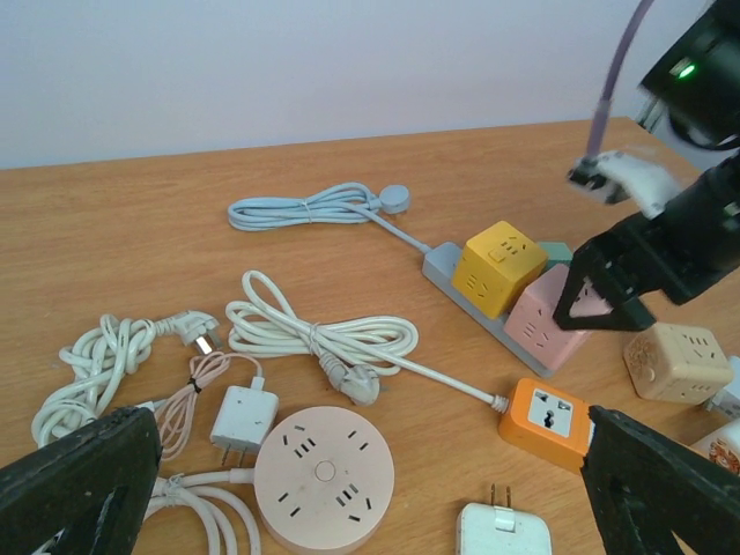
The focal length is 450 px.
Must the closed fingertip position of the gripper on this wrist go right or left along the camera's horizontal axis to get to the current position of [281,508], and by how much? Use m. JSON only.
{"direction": "left", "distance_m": 0.058}

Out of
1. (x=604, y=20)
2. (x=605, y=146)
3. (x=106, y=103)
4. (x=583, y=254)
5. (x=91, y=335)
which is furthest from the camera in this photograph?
(x=605, y=146)

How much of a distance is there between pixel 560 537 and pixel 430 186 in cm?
42.7

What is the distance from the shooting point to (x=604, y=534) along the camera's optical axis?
0.09m

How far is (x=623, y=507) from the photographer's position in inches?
3.21

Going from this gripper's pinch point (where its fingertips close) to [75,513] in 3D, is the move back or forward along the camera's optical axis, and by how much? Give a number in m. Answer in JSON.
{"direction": "back", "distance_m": 0.025}

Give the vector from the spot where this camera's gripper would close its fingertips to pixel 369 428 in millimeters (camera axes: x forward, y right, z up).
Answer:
(254, 2, -85)

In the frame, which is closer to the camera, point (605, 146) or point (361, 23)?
point (361, 23)

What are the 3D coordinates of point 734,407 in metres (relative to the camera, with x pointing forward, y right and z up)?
(0.408, 0.336, -0.122)

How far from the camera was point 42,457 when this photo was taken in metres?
0.07

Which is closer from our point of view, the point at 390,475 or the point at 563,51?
the point at 390,475

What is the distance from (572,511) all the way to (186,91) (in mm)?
602

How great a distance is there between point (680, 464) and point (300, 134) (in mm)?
648

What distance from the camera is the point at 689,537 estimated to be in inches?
2.49

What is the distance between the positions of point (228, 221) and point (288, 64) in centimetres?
21.9

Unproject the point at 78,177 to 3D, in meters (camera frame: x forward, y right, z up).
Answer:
(0.558, -0.359, 0.120)

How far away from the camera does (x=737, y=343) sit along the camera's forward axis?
482 mm

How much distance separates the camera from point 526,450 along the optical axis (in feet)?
1.24

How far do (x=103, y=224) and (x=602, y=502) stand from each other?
551 millimetres

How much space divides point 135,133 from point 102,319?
0.31 meters

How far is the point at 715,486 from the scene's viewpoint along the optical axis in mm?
63

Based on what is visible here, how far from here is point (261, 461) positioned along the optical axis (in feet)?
1.06

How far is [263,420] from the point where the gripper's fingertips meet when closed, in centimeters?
27.6

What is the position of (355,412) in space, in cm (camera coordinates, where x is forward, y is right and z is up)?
(38.7, -0.9, -11.8)

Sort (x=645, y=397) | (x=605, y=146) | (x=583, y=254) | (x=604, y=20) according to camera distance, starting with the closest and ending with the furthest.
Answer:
(x=583, y=254), (x=645, y=397), (x=604, y=20), (x=605, y=146)

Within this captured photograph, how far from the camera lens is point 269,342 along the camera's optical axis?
0.40m
